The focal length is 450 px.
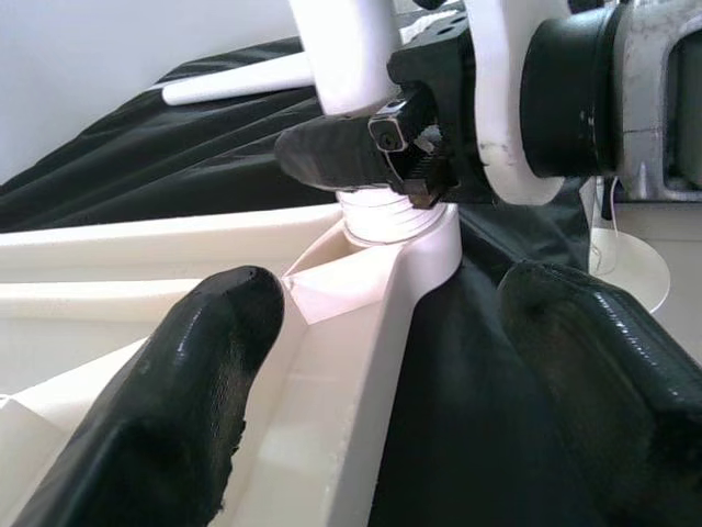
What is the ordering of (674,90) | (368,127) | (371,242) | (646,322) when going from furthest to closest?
(371,242) → (368,127) → (674,90) → (646,322)

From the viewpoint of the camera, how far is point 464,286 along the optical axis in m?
0.22

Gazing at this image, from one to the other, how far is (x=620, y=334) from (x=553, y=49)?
0.08 m

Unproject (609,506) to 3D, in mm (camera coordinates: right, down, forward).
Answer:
(39, 37, 68)

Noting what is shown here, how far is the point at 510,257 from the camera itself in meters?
0.22

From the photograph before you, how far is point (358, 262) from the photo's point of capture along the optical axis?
18.8cm

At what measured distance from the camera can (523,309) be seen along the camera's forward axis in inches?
3.57

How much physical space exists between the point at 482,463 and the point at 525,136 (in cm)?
11.1

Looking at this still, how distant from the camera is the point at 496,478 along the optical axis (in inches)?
5.98

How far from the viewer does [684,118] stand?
0.10 metres

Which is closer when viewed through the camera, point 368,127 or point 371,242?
point 368,127

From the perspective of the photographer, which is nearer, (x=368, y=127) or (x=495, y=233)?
(x=368, y=127)

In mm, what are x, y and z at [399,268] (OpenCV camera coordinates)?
(20, 2, 192)

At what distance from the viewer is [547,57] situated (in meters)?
0.11

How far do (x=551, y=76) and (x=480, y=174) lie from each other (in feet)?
0.10

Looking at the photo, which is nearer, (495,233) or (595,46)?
(595,46)

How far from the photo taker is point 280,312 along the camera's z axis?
0.10 meters

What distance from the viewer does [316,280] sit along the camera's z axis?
190 mm

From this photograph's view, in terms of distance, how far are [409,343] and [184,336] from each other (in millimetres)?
152

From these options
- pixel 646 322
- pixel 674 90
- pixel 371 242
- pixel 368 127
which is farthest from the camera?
pixel 371 242

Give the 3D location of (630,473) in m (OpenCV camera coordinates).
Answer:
(0.039, 0.030, 0.063)

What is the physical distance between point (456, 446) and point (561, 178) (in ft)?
0.33

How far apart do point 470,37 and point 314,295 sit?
0.12 m
